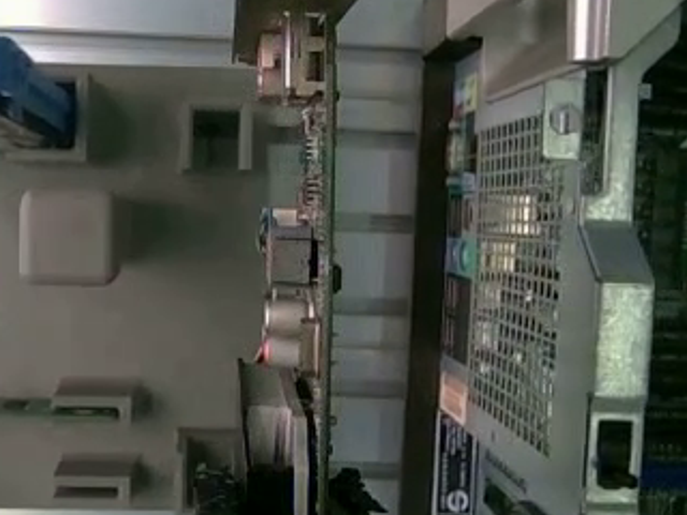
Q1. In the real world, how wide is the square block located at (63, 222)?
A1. 2.8cm

